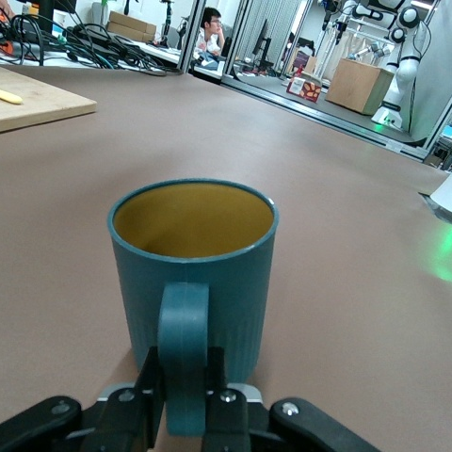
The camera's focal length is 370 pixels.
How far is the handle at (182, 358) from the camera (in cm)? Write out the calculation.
Actual size ≈ 1.7 cm
Edges: (159, 358), (206, 359)
Size in the image = √((206 − 159)² + (359 − 358)²) = 47 px
Distance from the camera = focal length × actual size / size in the image = 370 × 1.7 / 47 = 13.4 cm
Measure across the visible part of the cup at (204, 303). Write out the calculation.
Actual size ≈ 7.0 cm
Edges: (126, 319), (267, 291)
Size in the image = √((267 − 126)² + (319 − 291)²) = 144 px
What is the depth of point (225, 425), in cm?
9.7
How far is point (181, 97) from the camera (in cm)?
102.6
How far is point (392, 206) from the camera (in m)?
0.678
